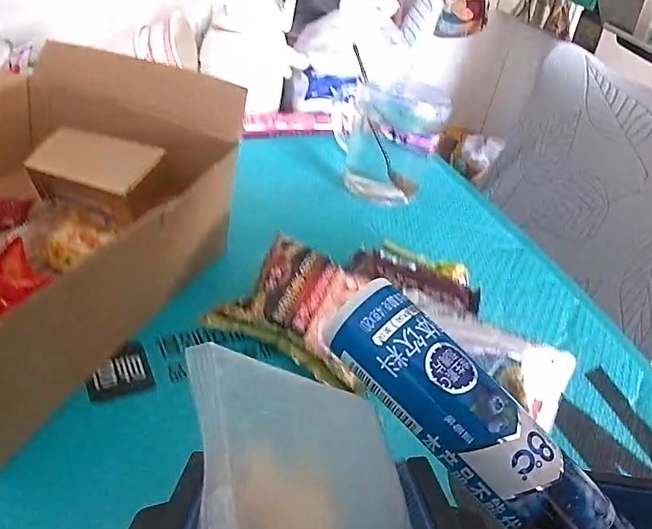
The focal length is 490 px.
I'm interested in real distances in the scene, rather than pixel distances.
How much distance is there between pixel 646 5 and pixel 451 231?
1.838 metres

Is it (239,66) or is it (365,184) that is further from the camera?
(239,66)

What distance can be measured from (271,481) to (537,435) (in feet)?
0.242

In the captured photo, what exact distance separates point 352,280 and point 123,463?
160 millimetres

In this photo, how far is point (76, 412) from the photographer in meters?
0.223

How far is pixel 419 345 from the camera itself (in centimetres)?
13.0

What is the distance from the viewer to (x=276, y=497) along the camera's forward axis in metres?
0.098

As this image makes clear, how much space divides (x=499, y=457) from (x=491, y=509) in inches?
0.66

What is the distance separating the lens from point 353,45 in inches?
22.75

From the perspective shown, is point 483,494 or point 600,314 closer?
point 483,494

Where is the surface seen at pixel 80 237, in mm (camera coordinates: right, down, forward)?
(-159, -22, 288)

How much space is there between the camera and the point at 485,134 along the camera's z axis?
94.00 inches

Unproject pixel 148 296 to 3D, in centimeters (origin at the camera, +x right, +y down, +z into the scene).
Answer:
(-10.2, 1.6, 26.7)

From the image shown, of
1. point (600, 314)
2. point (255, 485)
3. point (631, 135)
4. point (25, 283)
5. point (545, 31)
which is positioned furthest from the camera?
point (545, 31)

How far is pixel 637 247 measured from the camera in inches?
20.50

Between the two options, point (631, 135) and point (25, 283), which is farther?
point (631, 135)

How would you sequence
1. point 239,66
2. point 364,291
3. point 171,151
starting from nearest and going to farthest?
point 364,291 → point 171,151 → point 239,66

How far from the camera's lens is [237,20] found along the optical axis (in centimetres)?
46.2

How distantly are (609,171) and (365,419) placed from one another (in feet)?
1.975

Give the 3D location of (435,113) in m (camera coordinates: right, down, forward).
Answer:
(0.091, -0.129, 0.388)

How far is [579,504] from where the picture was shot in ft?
0.351

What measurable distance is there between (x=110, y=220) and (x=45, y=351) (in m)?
0.122

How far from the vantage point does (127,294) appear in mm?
243
